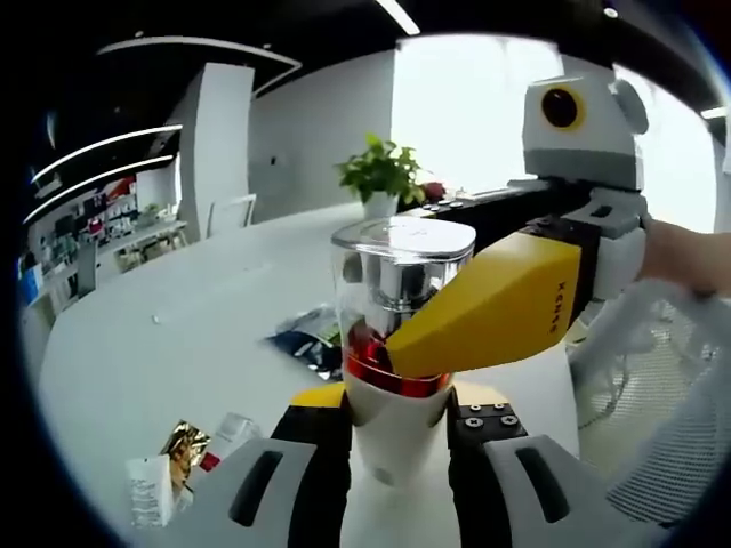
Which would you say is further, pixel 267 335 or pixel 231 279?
pixel 231 279

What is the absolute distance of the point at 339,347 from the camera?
0.261 m

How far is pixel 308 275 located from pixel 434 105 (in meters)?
2.202

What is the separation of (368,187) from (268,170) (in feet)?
8.203

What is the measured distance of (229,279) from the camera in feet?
1.434

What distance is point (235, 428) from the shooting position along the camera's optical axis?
130mm

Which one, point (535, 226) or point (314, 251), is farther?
point (314, 251)

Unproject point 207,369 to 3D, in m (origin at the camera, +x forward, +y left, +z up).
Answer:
(0.208, 0.210, -0.102)

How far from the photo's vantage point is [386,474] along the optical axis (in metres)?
0.097

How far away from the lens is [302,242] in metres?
0.682

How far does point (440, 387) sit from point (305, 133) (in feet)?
9.788

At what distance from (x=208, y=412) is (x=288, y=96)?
3300mm

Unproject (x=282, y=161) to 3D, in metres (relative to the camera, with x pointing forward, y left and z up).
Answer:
(2.510, 1.305, 1.469)

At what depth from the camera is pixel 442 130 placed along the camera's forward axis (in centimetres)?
189.1

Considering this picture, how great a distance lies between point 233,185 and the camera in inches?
82.88

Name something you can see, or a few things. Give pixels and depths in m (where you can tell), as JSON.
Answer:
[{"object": "dark foil packet", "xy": [303, 337], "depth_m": 0.275}, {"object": "white table", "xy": [171, 343]}, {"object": "pump bottle", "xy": [391, 422], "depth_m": 0.078}, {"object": "potted plant", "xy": [383, 177], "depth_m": 0.864}]

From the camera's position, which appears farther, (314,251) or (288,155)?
(288,155)

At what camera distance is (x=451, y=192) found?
1543 mm
